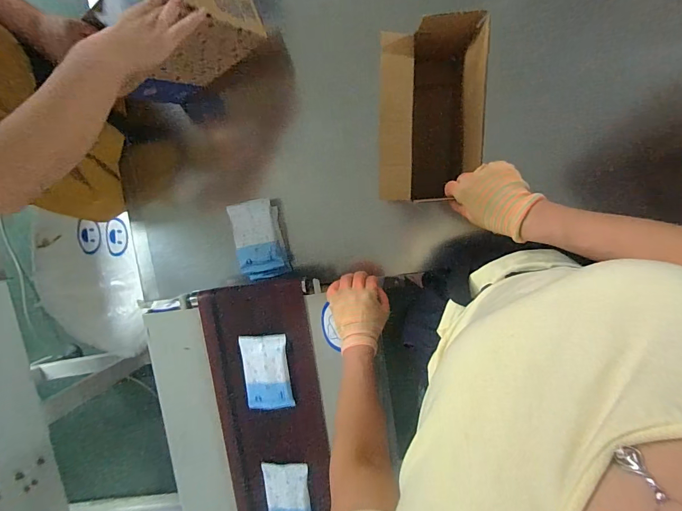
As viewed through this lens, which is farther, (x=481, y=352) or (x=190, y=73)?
(x=190, y=73)

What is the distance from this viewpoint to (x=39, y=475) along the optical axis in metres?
1.00

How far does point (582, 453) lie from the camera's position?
0.562 feet

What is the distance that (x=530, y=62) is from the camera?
109.2 cm

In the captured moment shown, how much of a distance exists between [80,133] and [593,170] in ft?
3.90

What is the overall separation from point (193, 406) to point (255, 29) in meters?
0.69

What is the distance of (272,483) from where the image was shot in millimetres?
701

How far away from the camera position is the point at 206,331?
701 millimetres

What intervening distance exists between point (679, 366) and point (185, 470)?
814 mm

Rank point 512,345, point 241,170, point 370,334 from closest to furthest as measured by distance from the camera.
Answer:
point 512,345 < point 370,334 < point 241,170

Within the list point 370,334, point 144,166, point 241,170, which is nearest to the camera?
point 370,334

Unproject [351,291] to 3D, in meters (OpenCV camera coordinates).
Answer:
(0.019, 0.060, 0.618)

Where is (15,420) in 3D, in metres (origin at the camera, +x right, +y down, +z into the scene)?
(-0.826, 0.419, 0.983)

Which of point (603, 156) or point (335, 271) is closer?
point (335, 271)

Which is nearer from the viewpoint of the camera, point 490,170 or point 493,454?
point 493,454

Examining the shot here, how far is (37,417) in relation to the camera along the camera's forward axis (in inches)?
40.01

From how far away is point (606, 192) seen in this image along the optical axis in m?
1.00

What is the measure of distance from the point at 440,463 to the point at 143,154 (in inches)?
31.25

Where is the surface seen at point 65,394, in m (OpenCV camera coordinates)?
(-0.820, 0.413, 1.146)

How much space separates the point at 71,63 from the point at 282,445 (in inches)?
26.56

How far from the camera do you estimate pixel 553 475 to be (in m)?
0.17

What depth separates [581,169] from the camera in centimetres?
105.8

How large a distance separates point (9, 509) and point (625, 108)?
1797 millimetres
